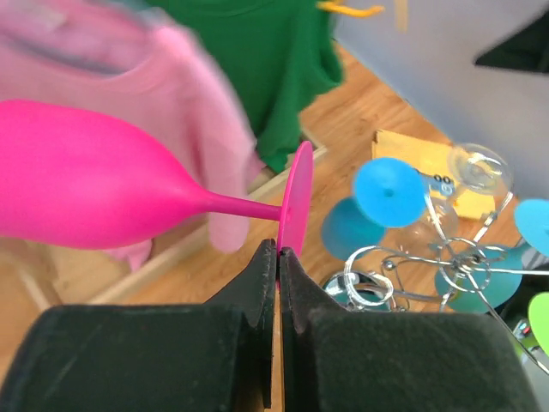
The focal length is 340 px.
Which is farther from the spot the photo was taken from, point (223, 235) or point (105, 47)?
Point (223, 235)
Kindly provide the distance between point (377, 204) and point (376, 306). Use cm. Write numbers in words.
Ten centimetres
Need to know if point (376, 306) is further from the camera than point (387, 36).
No
So how far is point (223, 235) from point (105, 47) (cm)? Write numbers in words.
Twenty-six centimetres
Work out how far point (377, 204) is from the camera's viewpoint. Use cm. Write numbers in words.
Thirty-three centimetres
How far into the scene is point (459, 140), counting from the camera (cm)? Write numbers in words.
Eighty-seven centimetres
Quick one: depth of point (11, 279) (cm)? Write numbers in words.
Fifty-six centimetres
How far is point (459, 140) located from point (387, 36) (cm)? Write numbers in words.
Thirty-two centimetres
